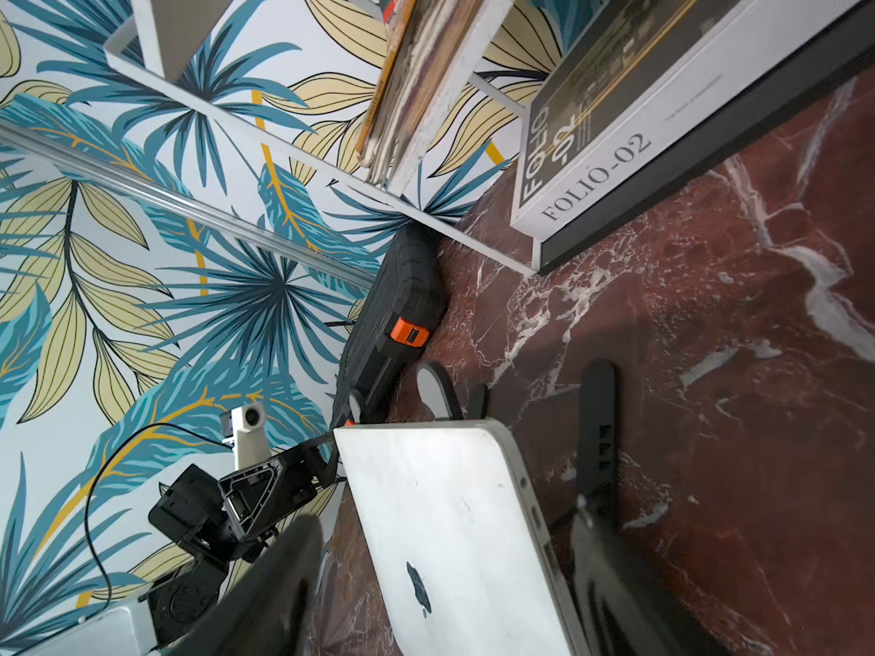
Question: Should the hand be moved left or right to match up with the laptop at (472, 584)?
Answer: right

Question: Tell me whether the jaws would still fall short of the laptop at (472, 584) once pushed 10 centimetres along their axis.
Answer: no

